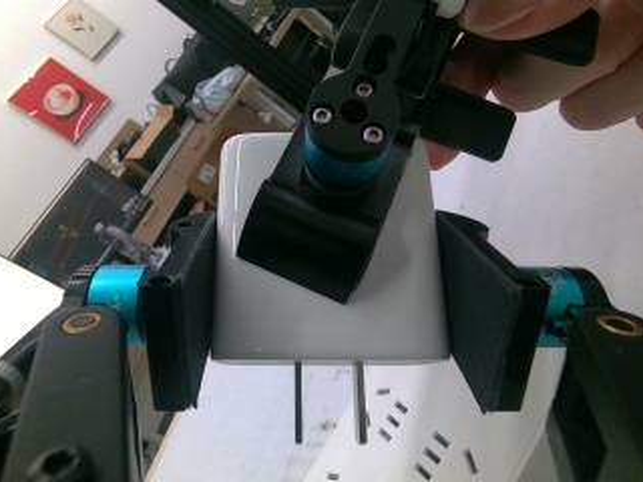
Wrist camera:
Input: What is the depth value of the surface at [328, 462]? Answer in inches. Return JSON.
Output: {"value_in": 7.7}
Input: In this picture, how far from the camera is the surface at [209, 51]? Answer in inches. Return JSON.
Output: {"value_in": 90.0}
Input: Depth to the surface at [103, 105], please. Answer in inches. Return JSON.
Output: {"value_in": 114.8}
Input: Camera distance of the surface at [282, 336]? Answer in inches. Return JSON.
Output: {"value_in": 3.4}
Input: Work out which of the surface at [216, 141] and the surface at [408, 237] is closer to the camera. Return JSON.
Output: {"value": "surface at [408, 237]"}
